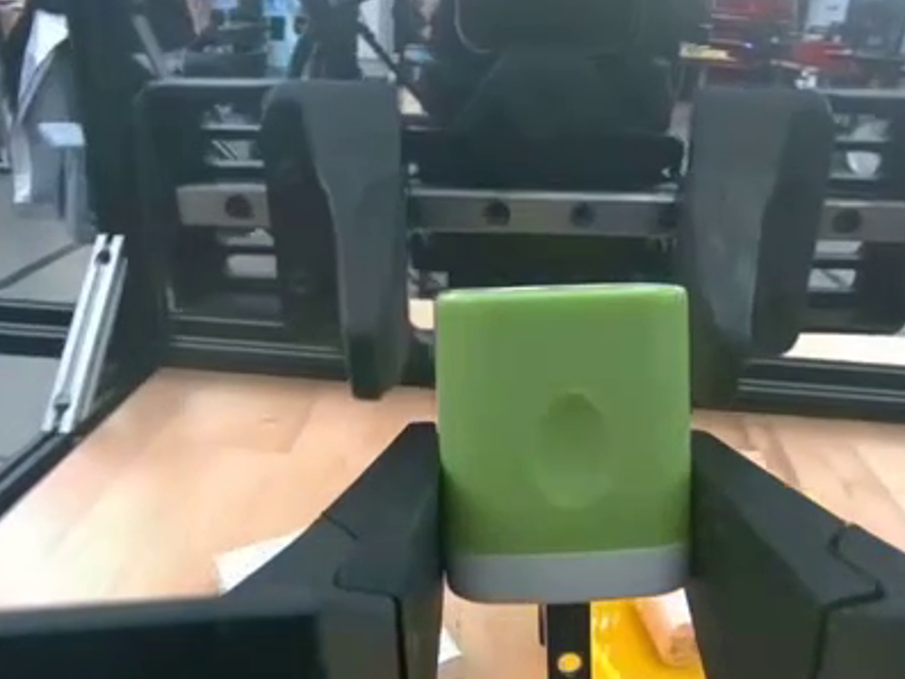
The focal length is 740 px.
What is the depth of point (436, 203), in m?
0.17
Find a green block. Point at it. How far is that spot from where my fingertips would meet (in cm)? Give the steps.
Where the fingertips would meet: at (579, 475), depth ≈ 10.9 cm
Green block: at (564, 463), depth ≈ 8.3 cm
Forward = object depth - fingertip depth = 8.3 - 10.9 = -2.6 cm
Right of the fingertips ≈ -0.4 cm
Down from the fingertips ≈ -0.6 cm
Total distance = sqrt(forward^2 + right^2 + down^2) = sqrt((-2.6)^2 + (-0.4)^2 + (-0.6)^2) = 2.7 cm
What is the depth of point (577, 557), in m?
0.08
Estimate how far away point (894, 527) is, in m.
0.47
